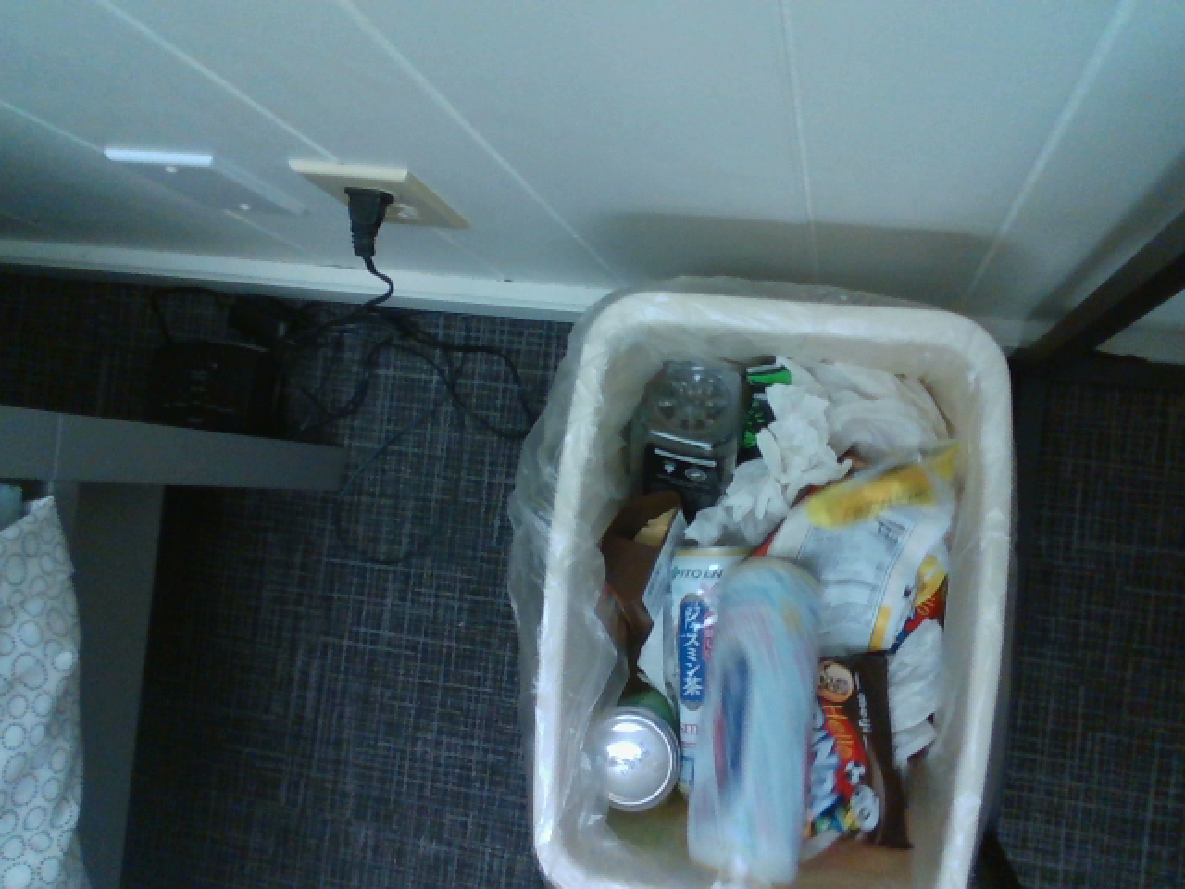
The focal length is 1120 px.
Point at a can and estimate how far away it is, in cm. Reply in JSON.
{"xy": [641, 762], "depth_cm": 69.3}
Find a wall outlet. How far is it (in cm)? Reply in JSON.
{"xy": [430, 208], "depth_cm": 76.3}
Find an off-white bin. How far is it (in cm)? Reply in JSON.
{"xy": [797, 306], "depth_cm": 64.8}
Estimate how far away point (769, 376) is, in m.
0.706
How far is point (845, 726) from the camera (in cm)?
69.2
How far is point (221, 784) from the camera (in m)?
1.099
